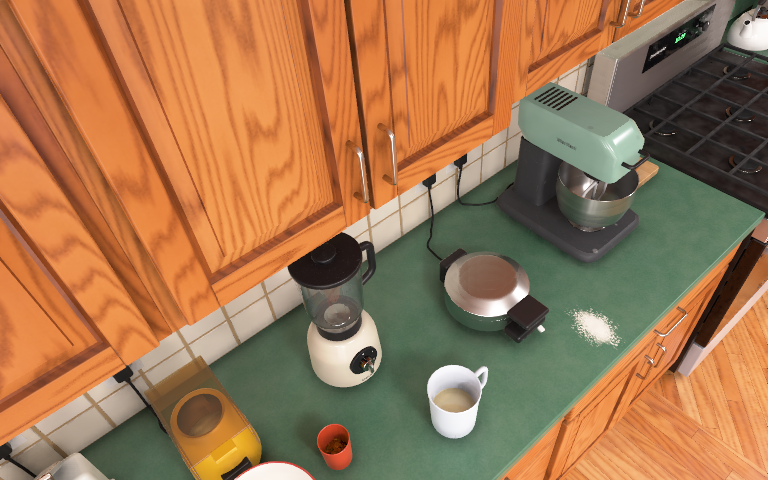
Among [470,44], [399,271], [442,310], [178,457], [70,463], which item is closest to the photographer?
[470,44]

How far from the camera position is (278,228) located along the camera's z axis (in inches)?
33.04

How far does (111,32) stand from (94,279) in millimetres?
288

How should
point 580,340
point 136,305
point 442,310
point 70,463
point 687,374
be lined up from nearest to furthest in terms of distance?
point 136,305 → point 70,463 → point 580,340 → point 442,310 → point 687,374

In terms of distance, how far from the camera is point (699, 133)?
1.855 m

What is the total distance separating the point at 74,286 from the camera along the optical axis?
2.170ft

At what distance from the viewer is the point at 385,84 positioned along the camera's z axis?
2.679ft

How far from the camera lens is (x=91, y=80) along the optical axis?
0.553 meters

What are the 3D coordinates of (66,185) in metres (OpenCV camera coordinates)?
(-0.343, -0.059, 0.614)

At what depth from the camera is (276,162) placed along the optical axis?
764 mm

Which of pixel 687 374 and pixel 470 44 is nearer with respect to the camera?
pixel 470 44

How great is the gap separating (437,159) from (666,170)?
1081 millimetres

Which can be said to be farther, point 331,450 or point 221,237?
point 331,450

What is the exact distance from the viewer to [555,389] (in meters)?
1.275

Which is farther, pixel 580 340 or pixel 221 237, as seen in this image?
pixel 580 340

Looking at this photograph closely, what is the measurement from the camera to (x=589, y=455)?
81.64 inches

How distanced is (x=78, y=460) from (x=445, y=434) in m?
0.716

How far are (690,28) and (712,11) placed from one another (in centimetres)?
13.4

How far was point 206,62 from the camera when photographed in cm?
62.3

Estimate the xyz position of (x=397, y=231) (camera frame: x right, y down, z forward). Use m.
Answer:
(0.038, -0.024, 1.607)

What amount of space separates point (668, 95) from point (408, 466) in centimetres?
160.4

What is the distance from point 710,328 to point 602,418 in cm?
58.1

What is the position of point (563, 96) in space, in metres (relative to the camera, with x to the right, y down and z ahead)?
(0.459, -0.367, 1.453)
